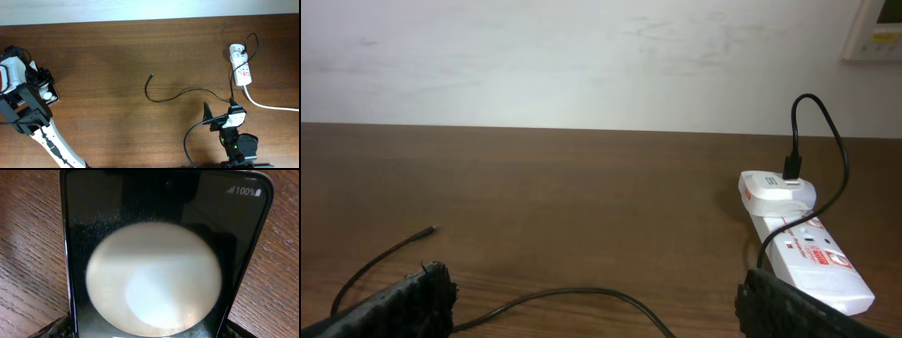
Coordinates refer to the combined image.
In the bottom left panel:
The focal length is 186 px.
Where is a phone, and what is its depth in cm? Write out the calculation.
Location: (154, 283)
Edges: (66, 260), (248, 260)
Size in pixels = 248 - 66 = 182 px
Real size ~ 7.3 cm
Distance = focal length * real size / size in pixels = 186 * 7.3 / 182 = 7.5 cm
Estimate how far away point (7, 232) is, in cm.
7.7
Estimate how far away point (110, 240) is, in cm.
6.6
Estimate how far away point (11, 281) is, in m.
0.087
